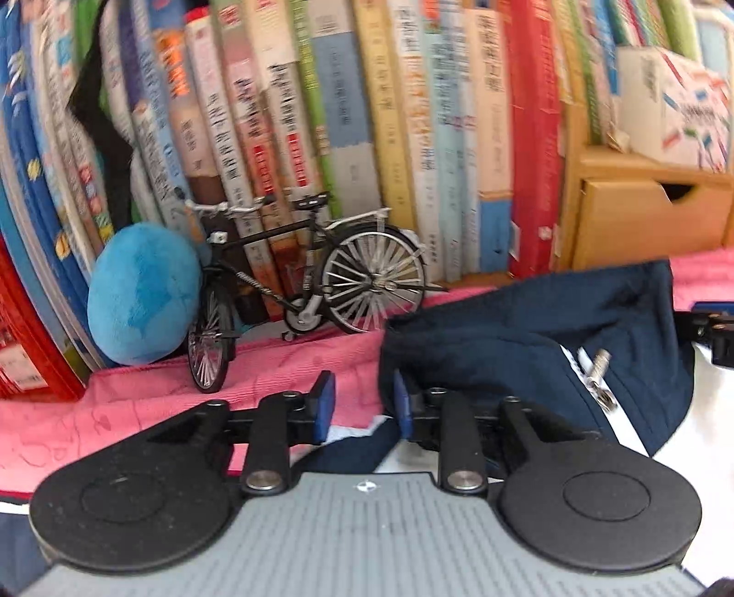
By my estimate, the blue plush ball seen at 141,294 is 138 mm from the camera.
The distance separating the spot at 348,29 and the spot at 85,354 is roughly 272 mm.
The distance from the camera to the spot at 85,354 is 181 mm.
Of the spot at 233,407 and the model bicycle seen at 312,275, the camera is closer to the spot at 233,407.
The z-distance from the camera to the spot at 123,333 is 137 mm.
